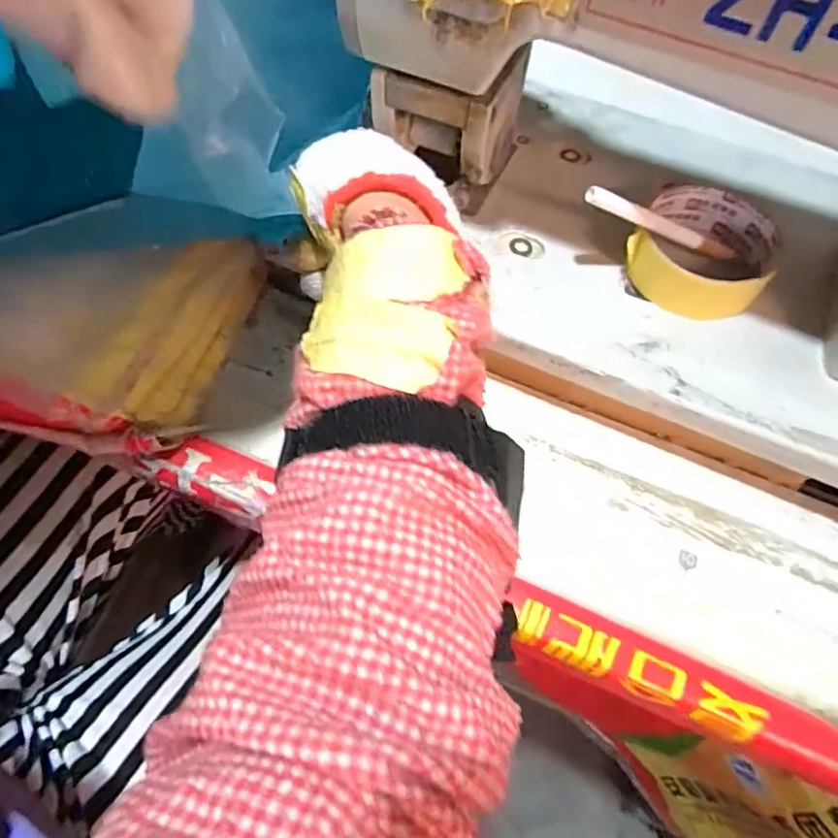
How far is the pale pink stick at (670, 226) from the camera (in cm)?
33.9
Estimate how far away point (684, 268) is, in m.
0.342
